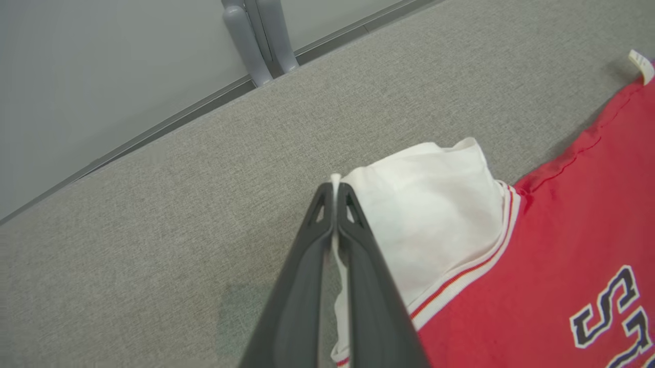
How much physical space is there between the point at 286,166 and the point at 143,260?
0.412ft

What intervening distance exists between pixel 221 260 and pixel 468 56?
27.8 centimetres

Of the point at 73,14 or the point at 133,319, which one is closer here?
the point at 133,319

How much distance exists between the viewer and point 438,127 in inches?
8.12

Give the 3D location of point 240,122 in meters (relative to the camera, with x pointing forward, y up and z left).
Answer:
(0.224, 0.048, 0.077)

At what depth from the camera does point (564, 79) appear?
22.1 cm

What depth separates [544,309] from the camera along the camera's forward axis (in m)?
0.162

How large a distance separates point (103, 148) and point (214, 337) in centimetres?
54.6

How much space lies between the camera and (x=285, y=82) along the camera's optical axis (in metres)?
0.239

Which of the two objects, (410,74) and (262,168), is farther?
(410,74)

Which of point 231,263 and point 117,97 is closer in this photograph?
point 231,263

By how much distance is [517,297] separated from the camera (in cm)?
16.4

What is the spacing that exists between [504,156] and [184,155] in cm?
26.4

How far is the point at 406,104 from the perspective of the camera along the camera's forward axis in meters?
0.216

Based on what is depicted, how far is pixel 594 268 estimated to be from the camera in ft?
0.553

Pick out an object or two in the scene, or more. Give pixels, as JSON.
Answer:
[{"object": "white sleeve", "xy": [430, 205]}]

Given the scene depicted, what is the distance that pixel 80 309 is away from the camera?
0.558ft

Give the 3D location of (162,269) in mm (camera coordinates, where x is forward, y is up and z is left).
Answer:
(176, -68, 118)
